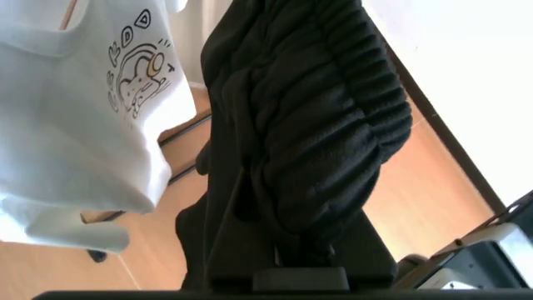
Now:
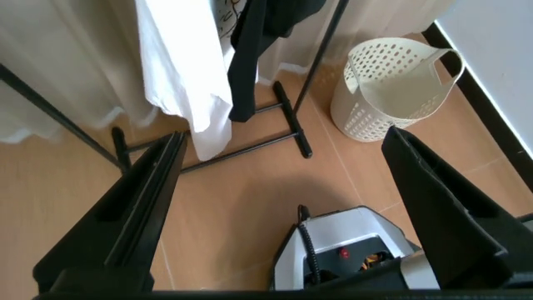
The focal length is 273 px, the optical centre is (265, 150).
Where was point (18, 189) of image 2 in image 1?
out of view
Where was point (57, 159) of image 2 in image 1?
out of view
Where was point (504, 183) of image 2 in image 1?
[426, 146]
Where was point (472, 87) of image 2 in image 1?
[394, 60]
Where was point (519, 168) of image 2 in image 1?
[436, 130]
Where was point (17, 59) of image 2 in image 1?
out of view
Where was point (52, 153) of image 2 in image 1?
out of view
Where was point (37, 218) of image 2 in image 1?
out of view
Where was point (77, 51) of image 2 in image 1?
out of view
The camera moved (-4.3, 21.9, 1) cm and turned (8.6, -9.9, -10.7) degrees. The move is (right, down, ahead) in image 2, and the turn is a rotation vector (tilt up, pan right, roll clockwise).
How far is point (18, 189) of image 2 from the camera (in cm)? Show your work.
In image 1: out of view, so can't triangulate
Estimated depth ≈ 109.2 cm
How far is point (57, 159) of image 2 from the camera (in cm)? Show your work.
In image 1: out of view, so can't triangulate
Estimated depth ≈ 114.5 cm
